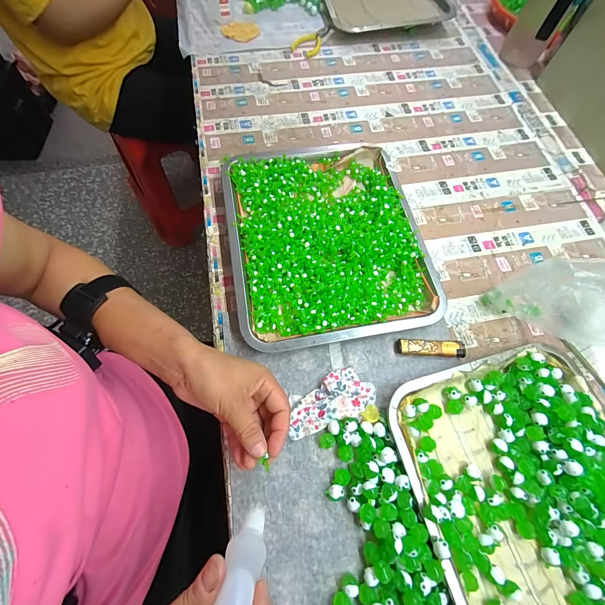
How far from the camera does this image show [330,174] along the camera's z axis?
46.4 cm

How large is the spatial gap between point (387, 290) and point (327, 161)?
233mm

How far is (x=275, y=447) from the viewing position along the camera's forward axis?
0.276 metres

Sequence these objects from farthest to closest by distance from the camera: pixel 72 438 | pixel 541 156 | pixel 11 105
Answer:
1. pixel 11 105
2. pixel 541 156
3. pixel 72 438

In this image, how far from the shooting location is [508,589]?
27.1cm

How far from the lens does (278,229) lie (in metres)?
0.400

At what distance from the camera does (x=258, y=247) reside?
0.390 m

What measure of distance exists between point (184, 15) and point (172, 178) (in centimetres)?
80.5

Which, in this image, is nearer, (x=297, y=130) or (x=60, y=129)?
(x=297, y=130)

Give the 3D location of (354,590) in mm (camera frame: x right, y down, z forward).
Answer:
(47, 261, 267)

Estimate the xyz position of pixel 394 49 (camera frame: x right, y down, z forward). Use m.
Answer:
(0.195, -0.534, 0.622)

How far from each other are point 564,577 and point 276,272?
16.95 inches

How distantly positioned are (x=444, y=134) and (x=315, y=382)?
1.605ft

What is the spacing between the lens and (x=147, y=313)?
299 millimetres

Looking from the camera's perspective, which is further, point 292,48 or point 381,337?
point 292,48

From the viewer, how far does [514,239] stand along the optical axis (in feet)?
1.440

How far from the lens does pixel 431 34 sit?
2.107 ft

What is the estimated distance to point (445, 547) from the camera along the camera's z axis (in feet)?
0.871

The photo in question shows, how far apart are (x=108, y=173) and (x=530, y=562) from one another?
1.743 metres

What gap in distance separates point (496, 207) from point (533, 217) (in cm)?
5.6

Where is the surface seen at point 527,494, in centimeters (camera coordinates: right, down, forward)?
(23.0, 19.6, 30.1)

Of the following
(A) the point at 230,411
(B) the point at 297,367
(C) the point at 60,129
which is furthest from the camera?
(C) the point at 60,129

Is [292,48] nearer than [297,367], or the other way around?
[297,367]
